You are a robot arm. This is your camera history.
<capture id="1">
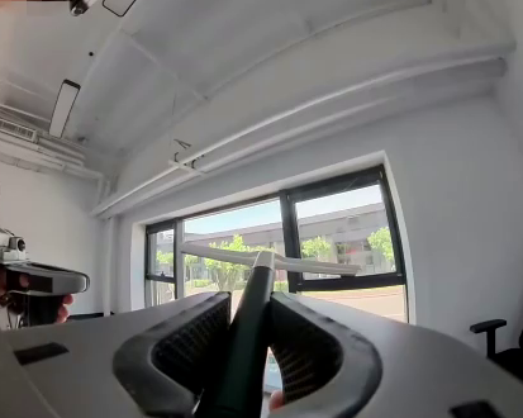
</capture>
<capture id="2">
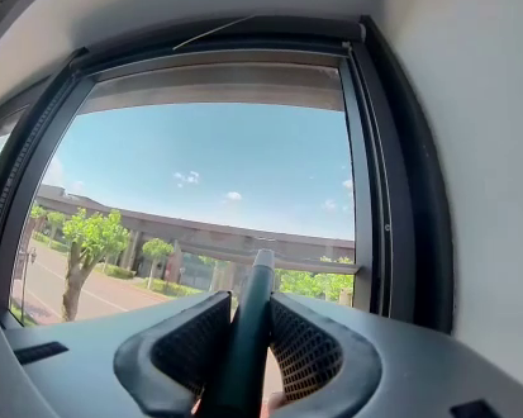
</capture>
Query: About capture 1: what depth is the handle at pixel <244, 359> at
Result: 8 centimetres
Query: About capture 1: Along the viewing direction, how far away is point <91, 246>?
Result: 285 centimetres
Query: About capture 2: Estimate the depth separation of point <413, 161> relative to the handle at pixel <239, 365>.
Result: 13 centimetres
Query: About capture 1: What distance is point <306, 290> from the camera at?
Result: 160 centimetres
